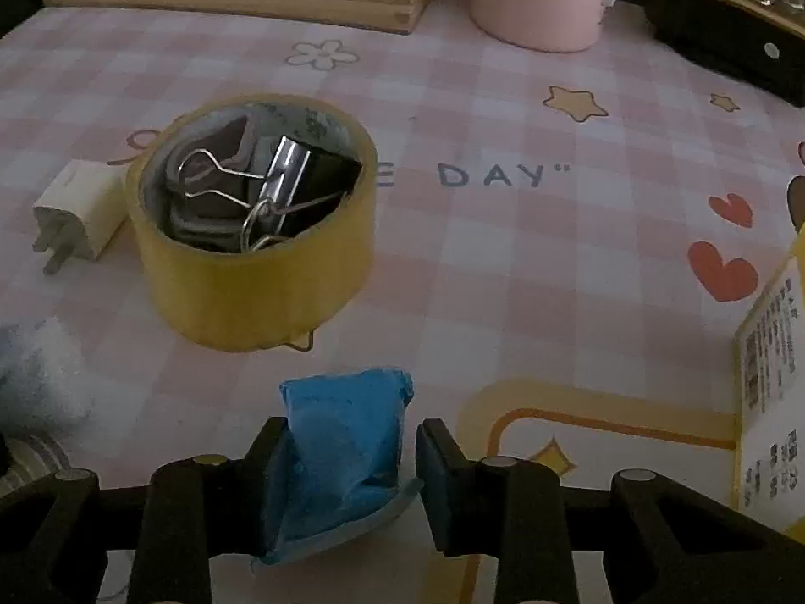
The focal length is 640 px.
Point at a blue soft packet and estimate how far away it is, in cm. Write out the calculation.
Location: (341, 441)
Edges: (328, 376), (339, 544)
Span in pixels = √((339 − 328)² + (544 − 376)²) = 168 px
True span ≈ 3.8 cm
Depth = focal length × true span / span in pixels = 640 × 3.8 / 168 = 14.5 cm
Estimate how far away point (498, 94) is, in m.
0.317
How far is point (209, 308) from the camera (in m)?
0.195
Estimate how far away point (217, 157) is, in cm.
21.5
